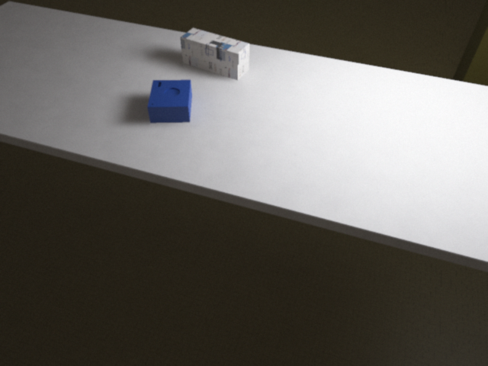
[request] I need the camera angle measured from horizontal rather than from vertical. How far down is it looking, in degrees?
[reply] 46
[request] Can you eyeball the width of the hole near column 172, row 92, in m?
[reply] 0.040
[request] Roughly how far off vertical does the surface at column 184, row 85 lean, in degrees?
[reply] 90
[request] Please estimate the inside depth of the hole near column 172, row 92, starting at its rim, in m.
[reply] 0.004
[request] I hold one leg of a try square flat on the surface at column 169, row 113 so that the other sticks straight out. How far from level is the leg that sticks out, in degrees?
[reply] 0
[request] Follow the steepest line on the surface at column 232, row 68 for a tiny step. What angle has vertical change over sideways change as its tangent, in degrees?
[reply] 90
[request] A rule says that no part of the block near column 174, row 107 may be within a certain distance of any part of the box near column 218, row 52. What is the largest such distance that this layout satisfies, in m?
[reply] 0.128
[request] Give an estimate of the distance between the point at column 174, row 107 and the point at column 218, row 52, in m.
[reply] 0.251
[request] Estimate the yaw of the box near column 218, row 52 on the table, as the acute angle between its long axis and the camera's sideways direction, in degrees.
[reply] 29
